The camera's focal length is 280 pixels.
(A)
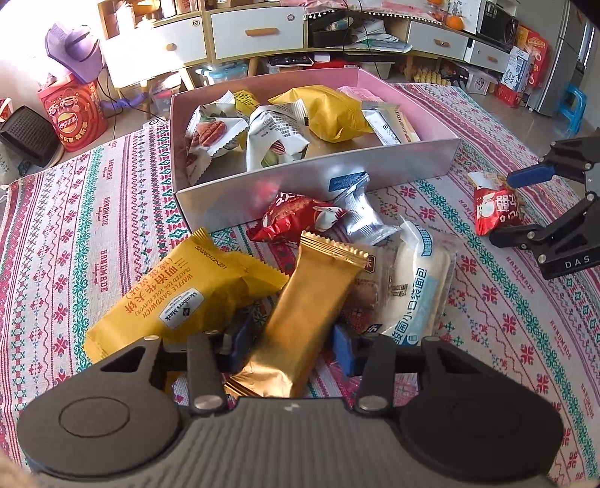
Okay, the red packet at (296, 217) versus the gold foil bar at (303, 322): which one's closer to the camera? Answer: the gold foil bar
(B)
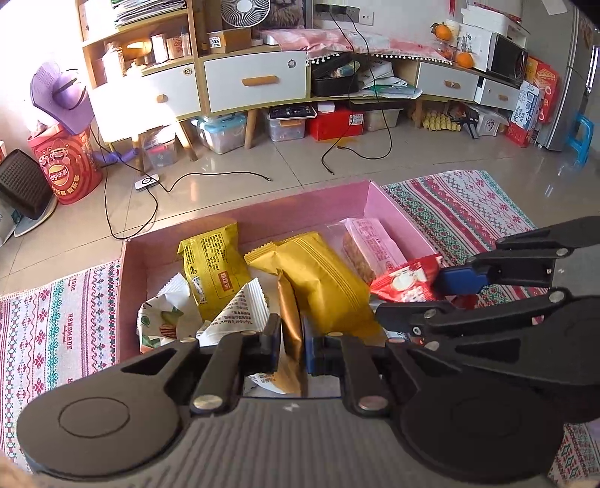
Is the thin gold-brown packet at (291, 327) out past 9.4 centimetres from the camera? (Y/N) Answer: Y
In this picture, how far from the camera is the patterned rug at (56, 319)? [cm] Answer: 20.7 centimetres
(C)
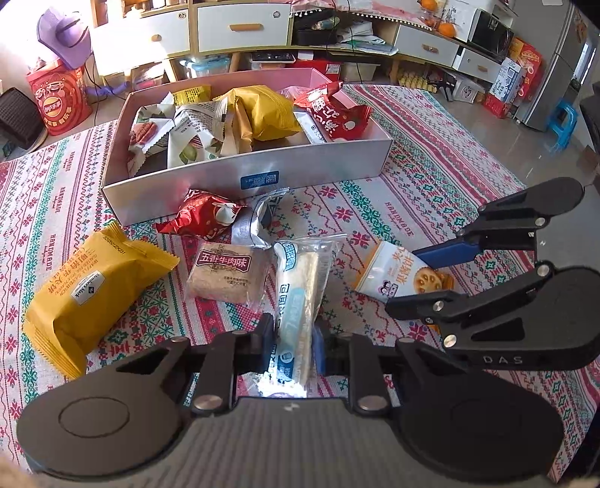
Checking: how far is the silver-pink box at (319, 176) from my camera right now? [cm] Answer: 23.9 centimetres
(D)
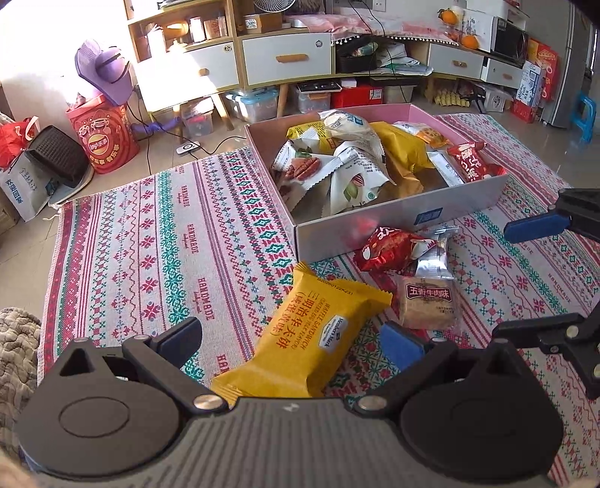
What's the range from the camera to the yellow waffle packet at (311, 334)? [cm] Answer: 14.5 centimetres
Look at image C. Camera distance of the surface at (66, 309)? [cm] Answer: 12.0 centimetres
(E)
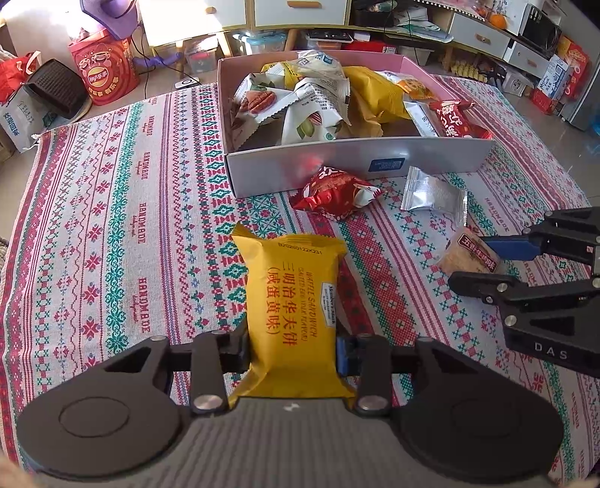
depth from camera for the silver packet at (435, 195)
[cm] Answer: 19.6 centimetres
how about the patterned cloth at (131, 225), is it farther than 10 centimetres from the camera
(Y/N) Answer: Y
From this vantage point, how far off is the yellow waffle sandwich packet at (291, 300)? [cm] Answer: 12.5 centimetres
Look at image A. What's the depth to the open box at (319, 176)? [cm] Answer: 19.4 centimetres
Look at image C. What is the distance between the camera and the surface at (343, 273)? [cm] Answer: 19.7 centimetres
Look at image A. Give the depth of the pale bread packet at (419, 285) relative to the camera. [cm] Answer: 14.8 centimetres
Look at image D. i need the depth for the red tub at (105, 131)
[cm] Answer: 87.3 centimetres
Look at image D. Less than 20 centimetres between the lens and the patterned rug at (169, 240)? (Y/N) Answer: N
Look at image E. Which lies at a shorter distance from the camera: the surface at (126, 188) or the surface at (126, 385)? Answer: the surface at (126, 385)
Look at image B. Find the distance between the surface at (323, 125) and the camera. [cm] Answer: 105.1 centimetres
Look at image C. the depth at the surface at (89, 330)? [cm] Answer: 13.4 centimetres
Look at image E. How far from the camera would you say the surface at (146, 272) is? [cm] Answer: 18.1 centimetres
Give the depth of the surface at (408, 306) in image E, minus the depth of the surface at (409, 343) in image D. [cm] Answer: 7.2 centimetres
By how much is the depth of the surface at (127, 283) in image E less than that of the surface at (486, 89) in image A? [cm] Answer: 109.3 centimetres
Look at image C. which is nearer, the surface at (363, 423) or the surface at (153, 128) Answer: the surface at (363, 423)
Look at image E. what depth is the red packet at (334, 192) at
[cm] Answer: 18.5 centimetres
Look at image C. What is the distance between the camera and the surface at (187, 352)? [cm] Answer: 8.6 centimetres
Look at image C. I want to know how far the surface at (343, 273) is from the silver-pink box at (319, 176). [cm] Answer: 9.3 centimetres
